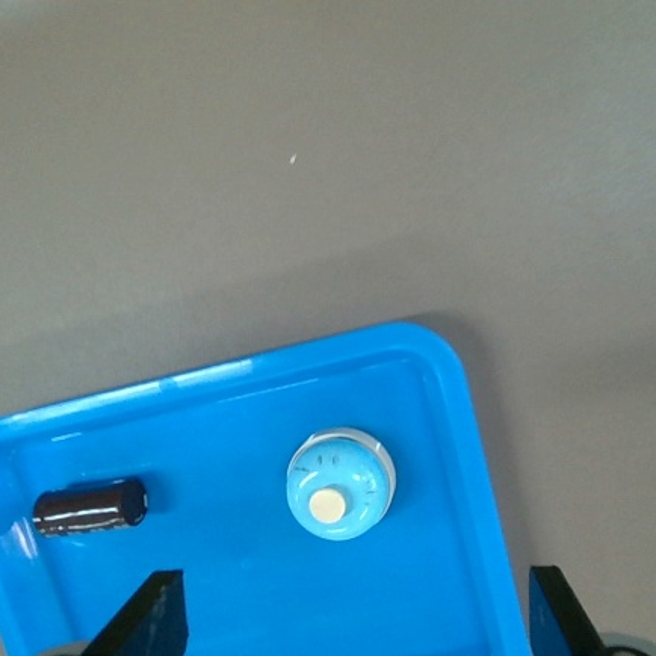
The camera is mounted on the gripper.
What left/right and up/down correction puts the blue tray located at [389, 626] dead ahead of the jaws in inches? 0.4 inches right and 5.2 inches down
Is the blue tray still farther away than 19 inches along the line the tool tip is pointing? no
